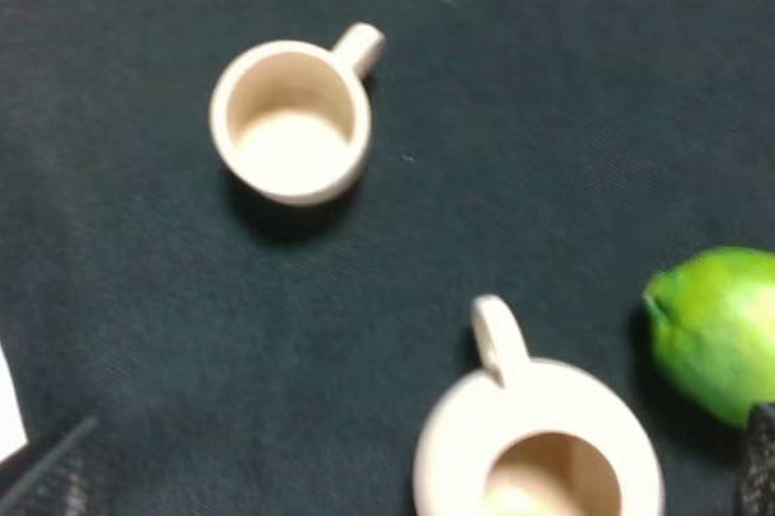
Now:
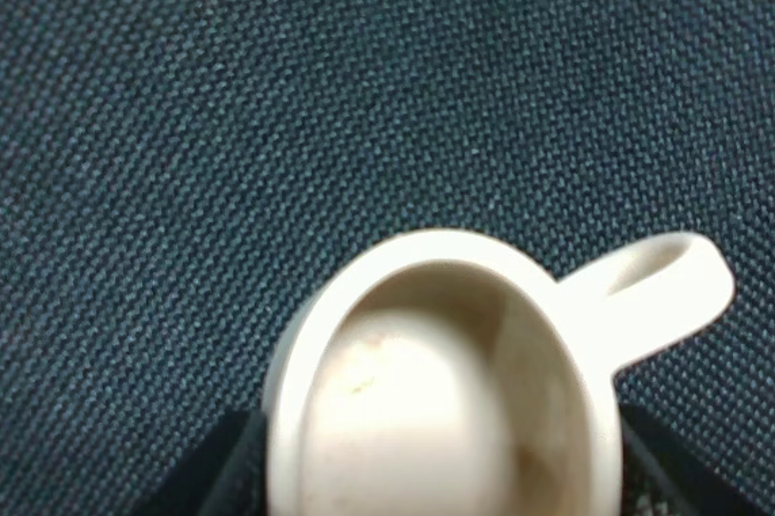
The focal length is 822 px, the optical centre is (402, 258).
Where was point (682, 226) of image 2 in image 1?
[395, 52]
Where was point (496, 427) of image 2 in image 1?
[326, 120]
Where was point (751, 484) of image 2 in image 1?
on the gripper
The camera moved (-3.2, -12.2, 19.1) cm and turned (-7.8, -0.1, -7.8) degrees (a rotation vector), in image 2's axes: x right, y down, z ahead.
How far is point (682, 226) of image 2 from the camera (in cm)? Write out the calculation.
In image 1: (395, 52)
Lens distortion: small
Without the rotation = (395, 52) rotated by (7.8, 0.1, 7.8) degrees = (433, -70)
Shift in y = -70 - 226 = -296 px
Pixels from centre = -70 - 258 = -328 px
Depth = (focal length * move down - pixels from centre * move ahead) / shift = (822 * (-12.2) - (-328) * 19.1) / (-296) = (-10028.4 - (-6264.8)) / (-296) = -3763.6 / (-296) = 12.7 cm
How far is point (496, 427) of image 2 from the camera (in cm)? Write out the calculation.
In image 1: (326, 120)
Lens distortion: small
Without the rotation = (326, 120) rotated by (7.8, 0.1, 7.8) degrees = (353, -8)
Shift in y = -8 - 427 = -435 px
Pixels from centre = -8 - 258 = -266 px
Depth = (focal length * move down - pixels from centre * move ahead) / shift = (822 * (-12.2) - (-266) * 19.1) / (-435) = (-10028.4 - (-5080.6)) / (-435) = -4947.8 / (-435) = 11.4 cm
